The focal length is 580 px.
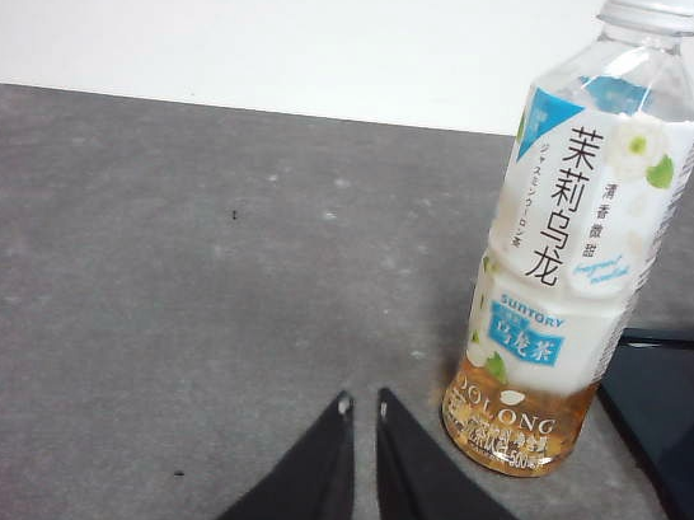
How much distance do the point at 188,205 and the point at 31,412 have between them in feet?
0.754

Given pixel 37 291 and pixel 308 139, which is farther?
pixel 308 139

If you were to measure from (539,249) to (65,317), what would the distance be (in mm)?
263

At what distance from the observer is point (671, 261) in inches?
19.31

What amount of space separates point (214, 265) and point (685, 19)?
0.304 m

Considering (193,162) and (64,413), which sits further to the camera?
(193,162)

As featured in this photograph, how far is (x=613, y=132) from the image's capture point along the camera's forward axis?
0.585 feet

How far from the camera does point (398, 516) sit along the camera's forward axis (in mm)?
91

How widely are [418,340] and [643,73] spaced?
0.208 m

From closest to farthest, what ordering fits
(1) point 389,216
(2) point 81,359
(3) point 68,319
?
(2) point 81,359 < (3) point 68,319 < (1) point 389,216

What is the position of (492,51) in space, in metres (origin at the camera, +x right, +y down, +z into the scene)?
(0.175, -0.251, 0.694)

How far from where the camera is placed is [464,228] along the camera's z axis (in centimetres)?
49.5

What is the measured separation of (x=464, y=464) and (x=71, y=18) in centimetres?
63.2

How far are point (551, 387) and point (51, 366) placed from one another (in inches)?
9.49

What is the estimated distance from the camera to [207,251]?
41.2 centimetres

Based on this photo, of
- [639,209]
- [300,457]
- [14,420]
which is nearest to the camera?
[300,457]

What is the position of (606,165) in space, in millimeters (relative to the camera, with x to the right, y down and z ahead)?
(83, -30, 182)

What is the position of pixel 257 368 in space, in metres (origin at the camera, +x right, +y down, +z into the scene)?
(-0.048, 0.059, 0.313)

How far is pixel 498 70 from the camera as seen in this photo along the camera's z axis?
2.317 ft

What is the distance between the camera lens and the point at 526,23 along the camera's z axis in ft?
2.228

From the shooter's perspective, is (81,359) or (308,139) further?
(308,139)

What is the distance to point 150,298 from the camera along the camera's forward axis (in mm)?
356

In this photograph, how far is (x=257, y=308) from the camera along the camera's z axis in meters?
0.360
